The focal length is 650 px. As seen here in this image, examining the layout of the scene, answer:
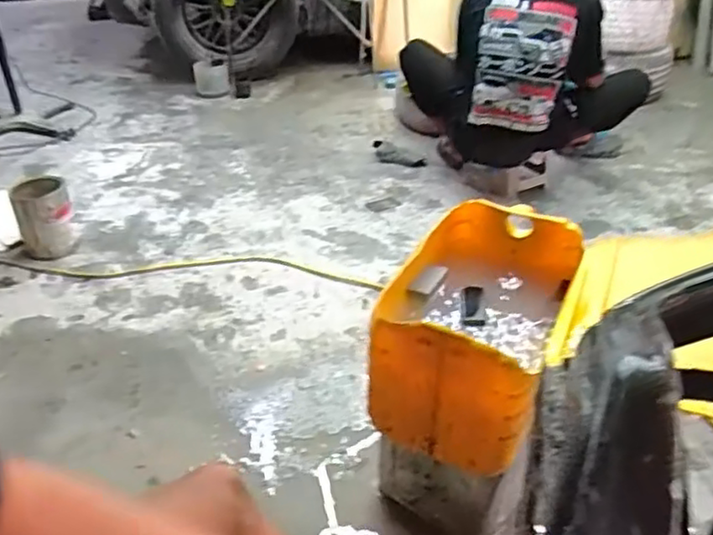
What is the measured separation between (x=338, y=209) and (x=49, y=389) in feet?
3.656

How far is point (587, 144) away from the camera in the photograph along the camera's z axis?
2735mm

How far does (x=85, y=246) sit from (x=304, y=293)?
2.592ft

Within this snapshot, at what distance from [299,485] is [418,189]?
4.450ft

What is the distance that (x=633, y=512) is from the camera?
0.402 meters

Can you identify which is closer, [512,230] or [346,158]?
[512,230]

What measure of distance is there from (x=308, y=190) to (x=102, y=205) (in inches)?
29.53

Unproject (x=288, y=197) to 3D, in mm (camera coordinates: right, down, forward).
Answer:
(-250, -256, 2384)

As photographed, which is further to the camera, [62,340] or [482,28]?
[482,28]

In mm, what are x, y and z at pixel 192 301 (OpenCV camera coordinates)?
(-465, 96, 1845)

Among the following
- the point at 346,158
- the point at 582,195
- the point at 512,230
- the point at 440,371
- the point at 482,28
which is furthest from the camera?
the point at 346,158

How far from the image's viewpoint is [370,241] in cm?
210.5

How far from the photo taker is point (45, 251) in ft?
6.724

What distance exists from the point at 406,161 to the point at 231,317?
46.93 inches

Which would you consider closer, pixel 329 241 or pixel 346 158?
pixel 329 241

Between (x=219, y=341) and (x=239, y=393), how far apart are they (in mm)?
202

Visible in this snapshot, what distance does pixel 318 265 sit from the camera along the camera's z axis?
1.989 meters

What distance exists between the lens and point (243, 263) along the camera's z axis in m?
1.989

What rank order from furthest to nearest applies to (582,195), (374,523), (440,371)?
1. (582,195)
2. (374,523)
3. (440,371)

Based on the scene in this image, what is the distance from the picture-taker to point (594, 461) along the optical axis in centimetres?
42.1

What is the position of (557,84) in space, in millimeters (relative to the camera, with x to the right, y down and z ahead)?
(631, -575, 2043)

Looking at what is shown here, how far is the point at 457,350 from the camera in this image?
83.7cm

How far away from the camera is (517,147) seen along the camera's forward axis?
2221mm
